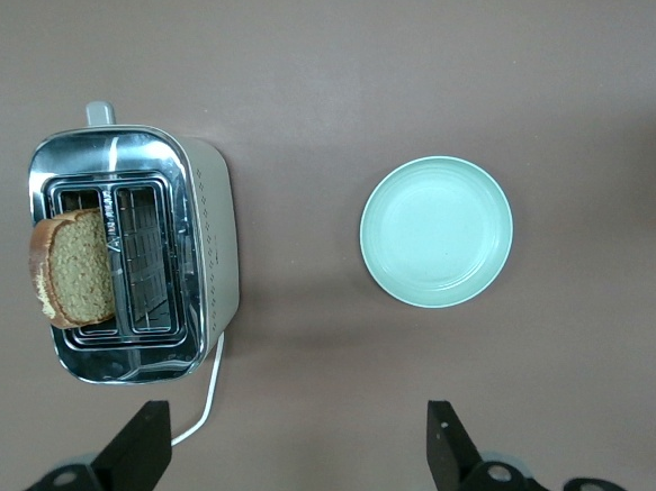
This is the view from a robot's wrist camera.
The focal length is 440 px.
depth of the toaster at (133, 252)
It's roughly 0.418 m from the lens.
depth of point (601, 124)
It's roughly 0.568 m from the lens.
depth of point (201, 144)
It's roughly 0.510 m from the lens.
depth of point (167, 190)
It's roughly 0.400 m from the lens.
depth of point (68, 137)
It's roughly 0.389 m from the lens.
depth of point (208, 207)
It's roughly 0.454 m from the lens.
